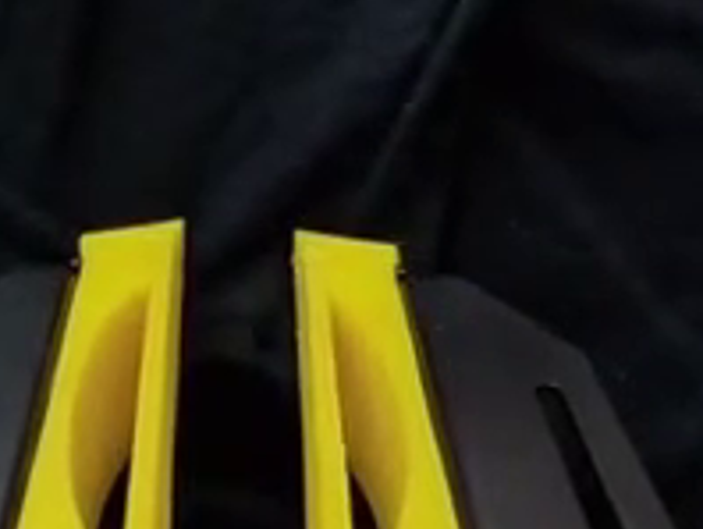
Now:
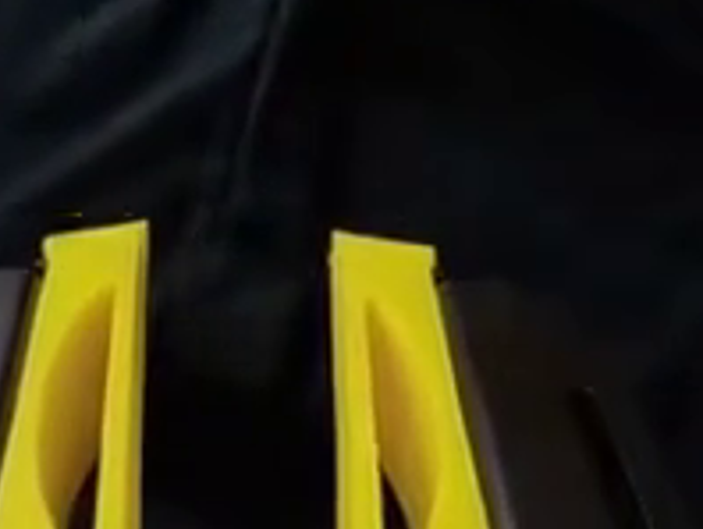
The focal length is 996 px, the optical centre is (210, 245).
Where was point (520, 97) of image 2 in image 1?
[619, 162]
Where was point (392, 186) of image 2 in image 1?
[503, 211]
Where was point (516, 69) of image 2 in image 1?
[621, 134]
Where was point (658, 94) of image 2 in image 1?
out of view
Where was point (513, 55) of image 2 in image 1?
[620, 119]
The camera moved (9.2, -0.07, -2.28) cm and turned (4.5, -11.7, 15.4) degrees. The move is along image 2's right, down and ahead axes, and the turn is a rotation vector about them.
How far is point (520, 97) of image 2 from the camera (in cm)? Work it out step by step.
Match in image 1: (619, 162)
Lens distortion: too large to triangulate
Depth by eye: about 31.6 cm
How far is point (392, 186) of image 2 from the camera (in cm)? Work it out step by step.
Match in image 1: (503, 211)
Lens distortion: small
Corrected for the turn = (503, 211) rotated by (-4.5, 11.7, -15.4) degrees = (727, 177)
Parallax in x = 727 - 392 = 335 px
Pixels from centre = 727 - 210 = 517 px
Depth = (focal length * move right - pixels from centre * move ahead) / parallax = (996 * 9.2 - 517 * (-2.28)) / 335 = (9163.2 - (-1178.76)) / 335 = 10341.96 / 335 = 30.9 cm
